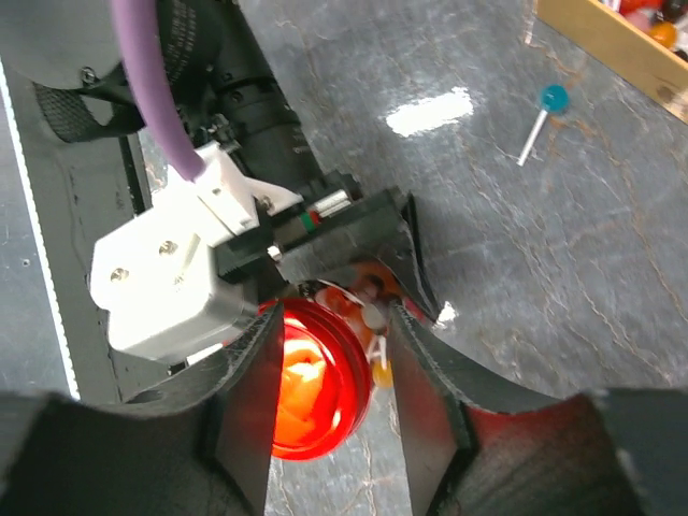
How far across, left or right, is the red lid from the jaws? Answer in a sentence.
The horizontal offset in the image from the tool tip to the red lid is 0.004 m left.
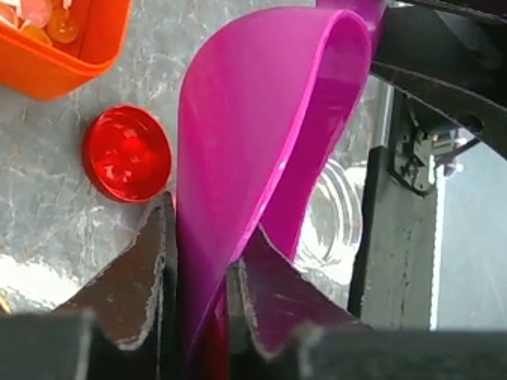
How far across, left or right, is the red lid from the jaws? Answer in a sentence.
The horizontal offset in the image from the tool tip to the red lid is 0.054 m left.
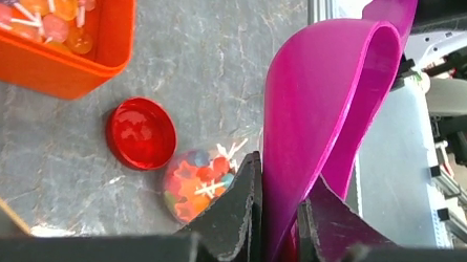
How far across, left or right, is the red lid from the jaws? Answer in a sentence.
The horizontal offset in the image from the tool tip to the red lid is 0.128 m left.
